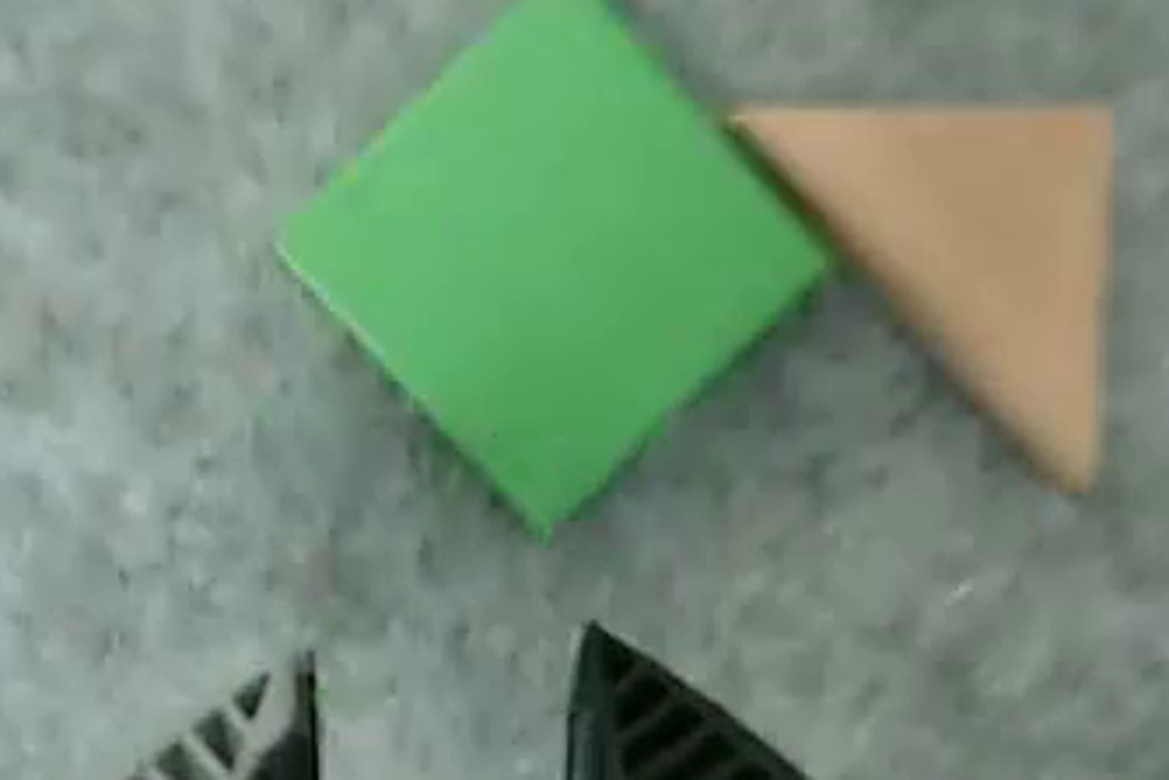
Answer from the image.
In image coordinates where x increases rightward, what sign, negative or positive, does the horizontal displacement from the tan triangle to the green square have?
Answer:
negative
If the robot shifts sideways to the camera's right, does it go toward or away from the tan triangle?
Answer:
toward
